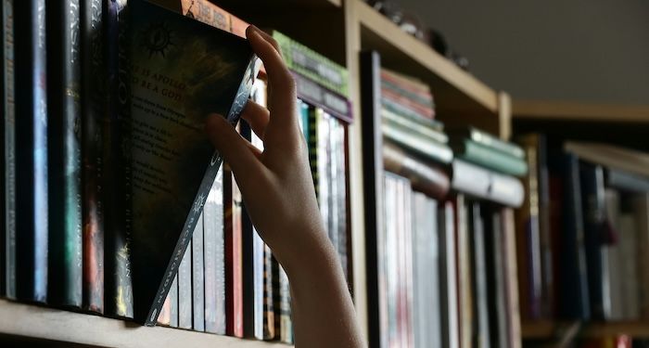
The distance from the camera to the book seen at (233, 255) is 5.7 ft.
